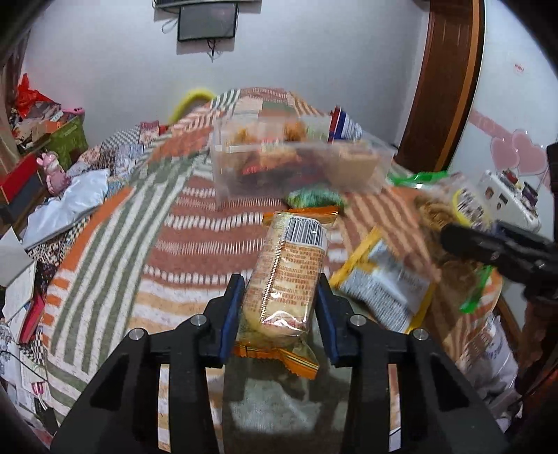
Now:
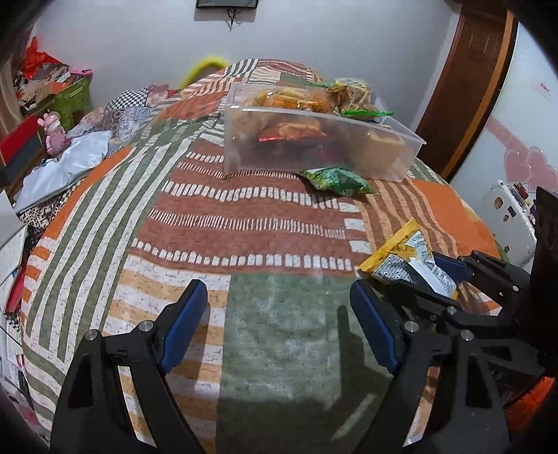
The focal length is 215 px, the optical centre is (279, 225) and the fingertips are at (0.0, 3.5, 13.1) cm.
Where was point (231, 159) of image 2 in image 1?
[221, 192]
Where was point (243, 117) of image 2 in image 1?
[227, 154]
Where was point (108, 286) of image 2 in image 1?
[126, 306]
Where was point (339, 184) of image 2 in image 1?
[316, 204]
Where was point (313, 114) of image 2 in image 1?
[290, 144]
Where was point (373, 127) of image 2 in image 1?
[345, 147]
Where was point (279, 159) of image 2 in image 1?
[263, 187]
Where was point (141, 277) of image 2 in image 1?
[154, 297]
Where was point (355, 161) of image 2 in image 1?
[332, 180]
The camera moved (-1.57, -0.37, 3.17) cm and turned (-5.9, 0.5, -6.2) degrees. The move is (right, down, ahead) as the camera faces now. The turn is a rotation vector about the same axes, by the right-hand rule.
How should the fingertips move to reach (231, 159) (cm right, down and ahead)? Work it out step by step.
Match in image 1: (221, 192)
Lens distortion: small
With the camera's turn undone = (221, 192) rotated by (5.9, -0.5, 6.2) degrees = (223, 162)
Parallax in x = 223 - 231 = -8 px, too small to triangulate
Depth ≈ 21.5 cm
Right of the camera ≈ -5.1 cm
Down from the camera ≈ -7.0 cm
Offset = (right, down, depth) - fingertips = (-5.1, -7.0, 21.5) - (0.0, 3.5, 13.1) = (-5.1, -10.5, 8.4) cm
Would closing now pinch that exact spot? no
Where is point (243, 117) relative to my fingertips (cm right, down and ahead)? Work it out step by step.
Match in image 1: (227, 154)
Lens distortion: too large to triangulate
Depth ≈ 18.0 cm
Right of the camera ≈ -3.4 cm
Down from the camera ≈ -10.0 cm
Offset = (right, down, depth) - fingertips = (-3.4, -10.0, 18.0) - (0.0, 3.5, 13.1) = (-3.4, -13.5, 4.9) cm
Would closing now pinch that exact spot? no
